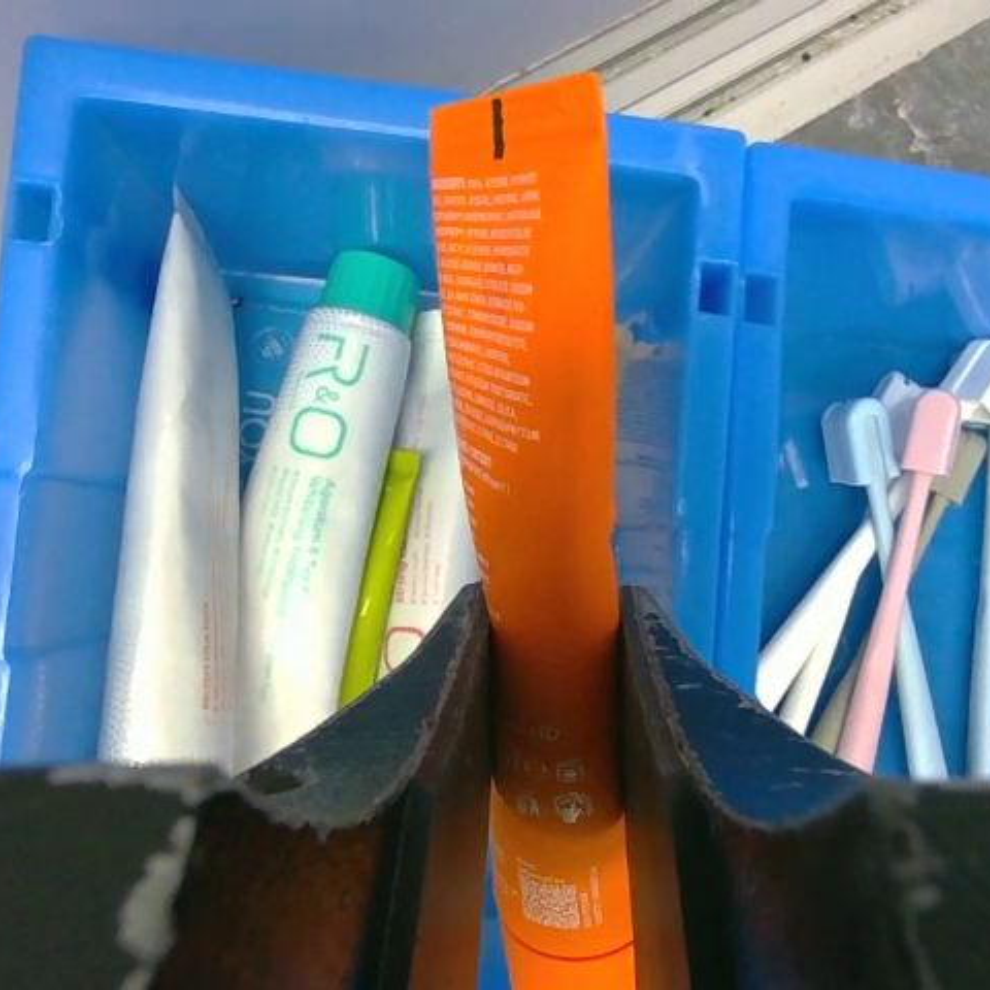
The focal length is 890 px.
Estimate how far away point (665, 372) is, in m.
0.202
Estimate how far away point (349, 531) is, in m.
0.247
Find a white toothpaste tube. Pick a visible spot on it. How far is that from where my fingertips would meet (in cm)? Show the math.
Where the fingertips would meet: at (559, 609), depth ≈ 14.9 cm
White toothpaste tube: at (310, 500), depth ≈ 24.3 cm
Forward = object depth − fingertip depth = 24.3 − 14.9 = 9.4 cm
Right of the fingertips ≈ -6.9 cm
Down from the fingertips ≈ -1.8 cm
Straight-line distance = √(forward² + right² + down²) = √(9.4² + (-6.9)² + (-1.8)²) = 11.8 cm
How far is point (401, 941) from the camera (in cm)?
6.1
